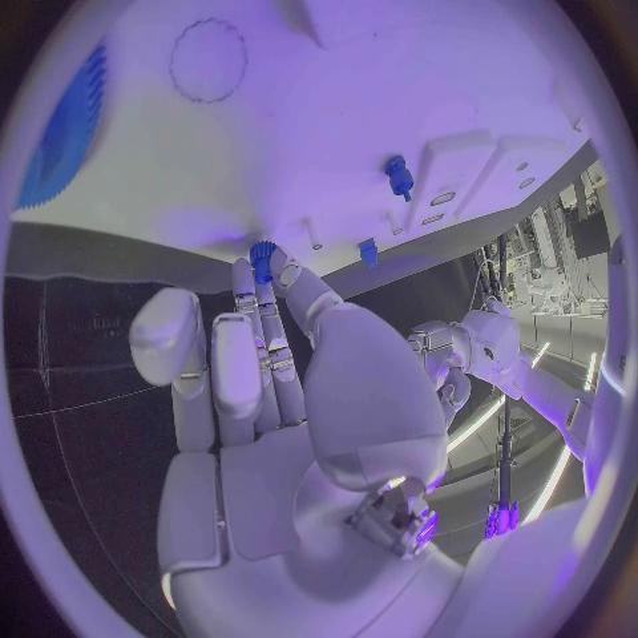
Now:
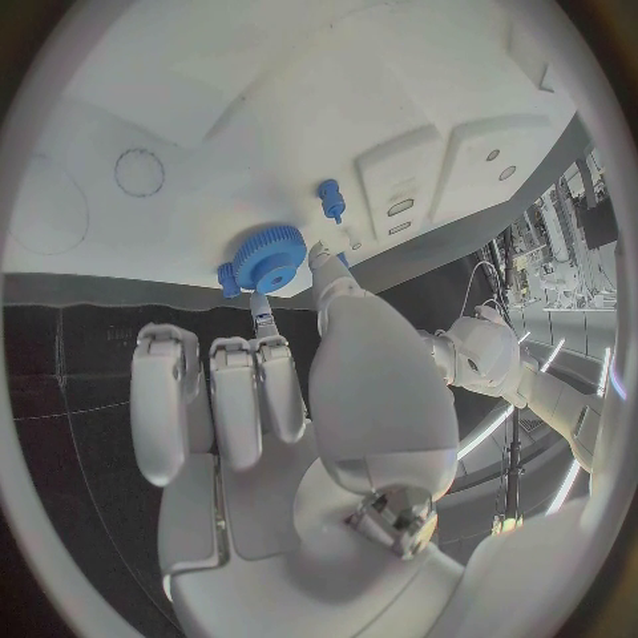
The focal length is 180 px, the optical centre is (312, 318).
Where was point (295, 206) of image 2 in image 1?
[359, 176]
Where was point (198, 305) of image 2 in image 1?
[209, 286]
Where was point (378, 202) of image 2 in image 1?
[429, 190]
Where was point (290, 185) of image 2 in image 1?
[366, 150]
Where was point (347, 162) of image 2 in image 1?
[419, 145]
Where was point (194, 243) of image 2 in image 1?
[235, 198]
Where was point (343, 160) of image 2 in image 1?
[419, 140]
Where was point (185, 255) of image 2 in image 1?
[217, 214]
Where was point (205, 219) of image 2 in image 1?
[262, 165]
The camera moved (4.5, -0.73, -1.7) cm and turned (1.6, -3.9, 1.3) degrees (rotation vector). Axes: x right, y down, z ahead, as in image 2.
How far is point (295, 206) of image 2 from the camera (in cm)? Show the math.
Same point in image 1: (359, 176)
Lens distortion: too large to triangulate
Estimated depth ≈ 11.2 cm
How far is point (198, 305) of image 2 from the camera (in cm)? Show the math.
Same point in image 1: (209, 286)
Lens distortion: too large to triangulate
Estimated depth ≈ 21.0 cm
